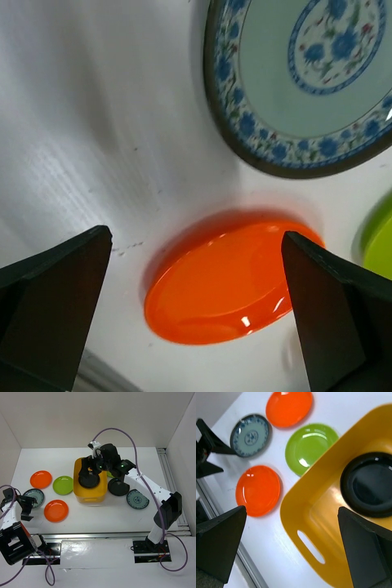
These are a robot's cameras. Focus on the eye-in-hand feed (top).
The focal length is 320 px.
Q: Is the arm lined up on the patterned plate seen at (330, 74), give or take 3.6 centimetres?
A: no
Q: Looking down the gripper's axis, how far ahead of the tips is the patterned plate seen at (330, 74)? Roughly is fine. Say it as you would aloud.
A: eight centimetres
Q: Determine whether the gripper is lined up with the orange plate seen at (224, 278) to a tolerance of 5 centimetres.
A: no
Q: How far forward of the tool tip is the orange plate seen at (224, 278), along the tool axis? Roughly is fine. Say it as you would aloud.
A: three centimetres
